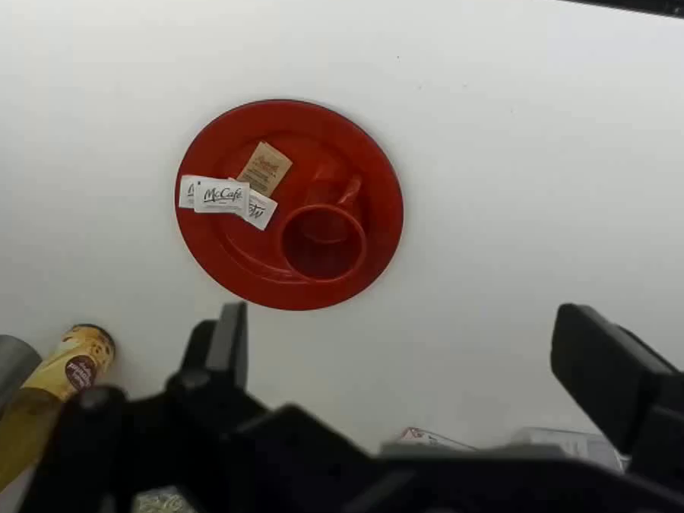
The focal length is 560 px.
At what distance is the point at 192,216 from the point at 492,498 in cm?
60.5

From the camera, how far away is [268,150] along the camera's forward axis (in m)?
0.61

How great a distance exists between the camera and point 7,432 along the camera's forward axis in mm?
632

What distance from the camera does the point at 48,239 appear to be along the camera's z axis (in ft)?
2.30

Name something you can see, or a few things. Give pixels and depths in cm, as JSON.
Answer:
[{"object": "brown packet", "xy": [265, 170], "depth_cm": 62.2}, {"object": "counter", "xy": [527, 179], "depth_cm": 60.3}, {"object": "orange plate", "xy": [299, 294], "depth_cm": 68.9}, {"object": "orange cup", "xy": [323, 244], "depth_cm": 65.2}]

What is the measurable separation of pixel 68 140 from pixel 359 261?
0.37 metres

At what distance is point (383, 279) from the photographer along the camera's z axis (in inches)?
26.72

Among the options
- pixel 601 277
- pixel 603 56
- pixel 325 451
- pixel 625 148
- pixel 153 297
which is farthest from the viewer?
pixel 153 297

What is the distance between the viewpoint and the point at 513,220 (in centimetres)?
62.6

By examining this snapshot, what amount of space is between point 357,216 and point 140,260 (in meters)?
0.30

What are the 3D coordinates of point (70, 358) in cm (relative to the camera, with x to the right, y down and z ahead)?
(-35.9, 13.5, 70.7)

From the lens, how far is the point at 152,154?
0.63 meters

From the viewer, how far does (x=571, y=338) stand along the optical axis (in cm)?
15.7

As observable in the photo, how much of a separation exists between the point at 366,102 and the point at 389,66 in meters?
0.04

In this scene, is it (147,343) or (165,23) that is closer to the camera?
(165,23)

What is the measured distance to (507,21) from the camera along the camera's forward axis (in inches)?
20.88

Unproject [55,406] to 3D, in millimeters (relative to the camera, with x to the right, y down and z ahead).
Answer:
(-353, 185, 658)

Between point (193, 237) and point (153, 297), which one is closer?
point (193, 237)
